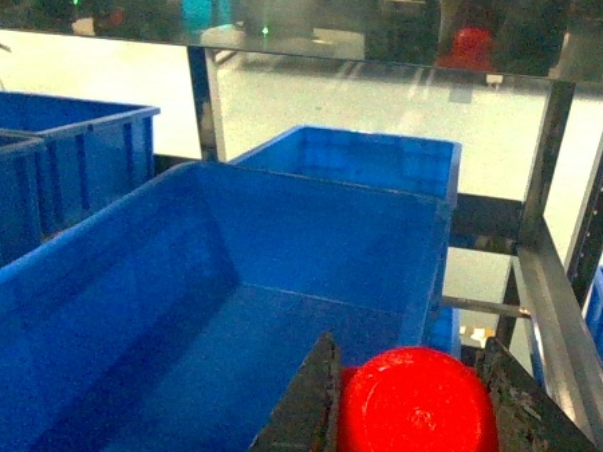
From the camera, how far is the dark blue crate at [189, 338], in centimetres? about 62.9 centimetres
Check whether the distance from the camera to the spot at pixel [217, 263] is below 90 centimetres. yes
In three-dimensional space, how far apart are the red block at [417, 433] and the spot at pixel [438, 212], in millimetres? about 513 millimetres
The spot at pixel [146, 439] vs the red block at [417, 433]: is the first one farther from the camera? yes
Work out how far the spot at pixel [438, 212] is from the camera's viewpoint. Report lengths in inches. about 22.6 inches
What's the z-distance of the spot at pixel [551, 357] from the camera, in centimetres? about 65.9 centimetres
